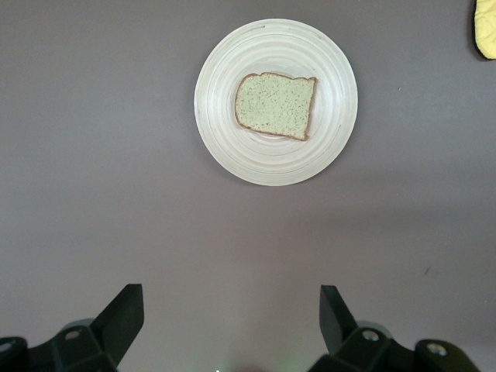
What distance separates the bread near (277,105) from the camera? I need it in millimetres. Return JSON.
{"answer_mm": 567}

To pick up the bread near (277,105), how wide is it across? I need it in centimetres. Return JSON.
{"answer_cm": 14.5}

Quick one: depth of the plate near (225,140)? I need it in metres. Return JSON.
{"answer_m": 0.590}

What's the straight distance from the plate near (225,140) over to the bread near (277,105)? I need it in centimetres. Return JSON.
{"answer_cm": 12.1}

